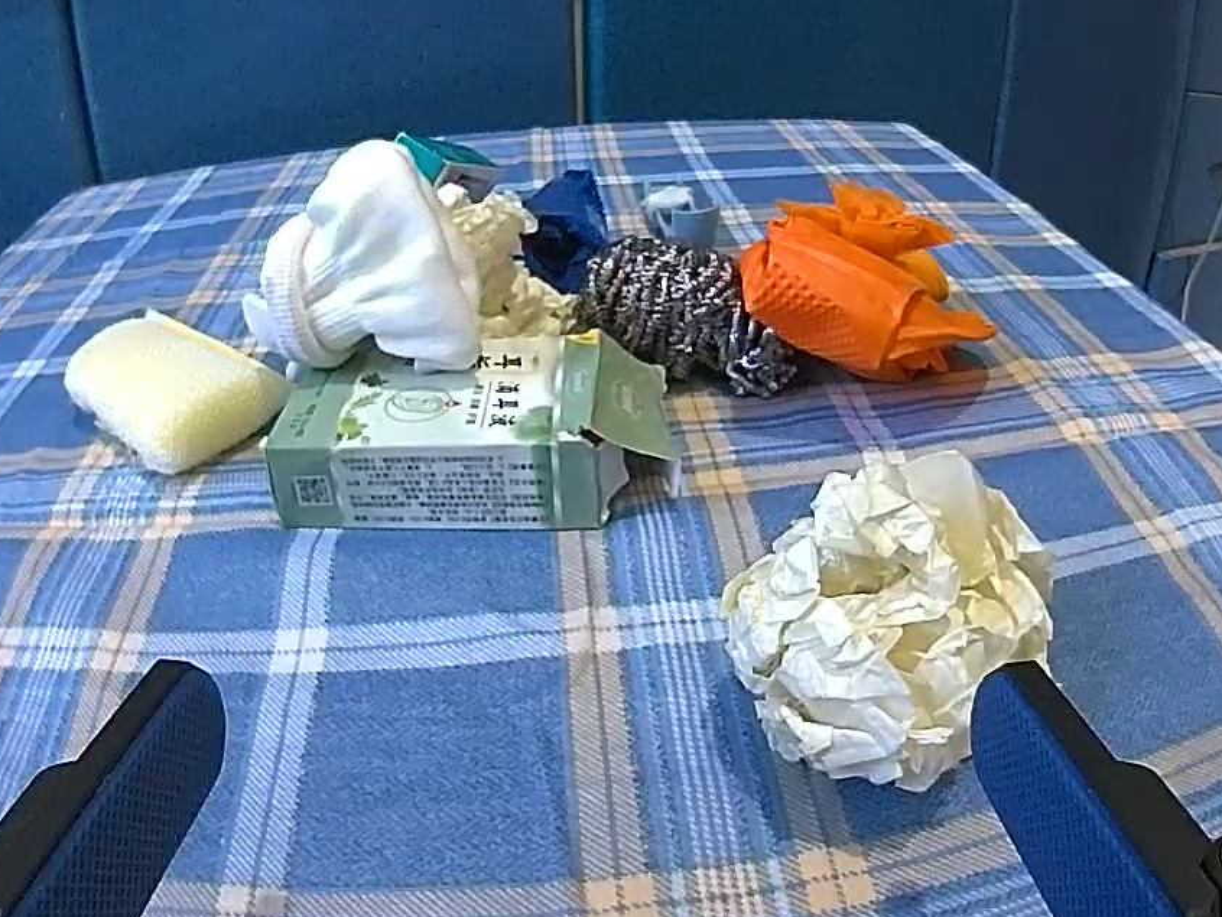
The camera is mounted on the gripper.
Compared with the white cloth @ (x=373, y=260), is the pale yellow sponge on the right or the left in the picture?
left

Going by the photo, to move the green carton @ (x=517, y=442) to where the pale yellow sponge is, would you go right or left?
left

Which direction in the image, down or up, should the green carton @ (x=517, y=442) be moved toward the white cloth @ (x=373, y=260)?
up

